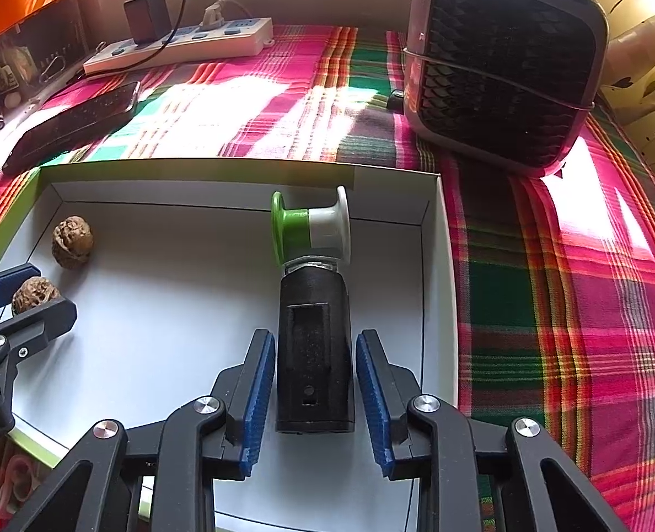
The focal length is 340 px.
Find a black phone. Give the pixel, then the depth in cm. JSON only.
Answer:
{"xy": [74, 125], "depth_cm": 22.7}

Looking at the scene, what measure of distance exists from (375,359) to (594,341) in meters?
0.127

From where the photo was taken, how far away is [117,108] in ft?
0.764

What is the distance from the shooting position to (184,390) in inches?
4.80

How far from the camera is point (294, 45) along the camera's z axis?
1.041 ft

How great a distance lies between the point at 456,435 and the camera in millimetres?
67

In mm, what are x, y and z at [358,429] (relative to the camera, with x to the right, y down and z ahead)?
(12, 61, 115)

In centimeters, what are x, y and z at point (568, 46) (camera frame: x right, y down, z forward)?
(12.4, -10.9, 11.1)

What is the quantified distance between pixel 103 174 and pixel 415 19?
199 mm

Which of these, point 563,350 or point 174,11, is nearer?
point 563,350

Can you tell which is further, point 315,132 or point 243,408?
point 315,132

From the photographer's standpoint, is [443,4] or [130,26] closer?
[443,4]

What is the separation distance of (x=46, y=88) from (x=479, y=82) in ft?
1.932

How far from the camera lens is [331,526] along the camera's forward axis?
0.311ft

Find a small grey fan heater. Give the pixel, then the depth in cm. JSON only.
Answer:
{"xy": [501, 66], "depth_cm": 13.9}

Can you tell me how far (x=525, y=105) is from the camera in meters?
0.147

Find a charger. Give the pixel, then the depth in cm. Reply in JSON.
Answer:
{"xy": [146, 17], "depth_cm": 27.6}

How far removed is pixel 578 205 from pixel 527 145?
6.4 cm

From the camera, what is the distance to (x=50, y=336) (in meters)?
0.117

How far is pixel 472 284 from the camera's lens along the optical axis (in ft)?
0.497
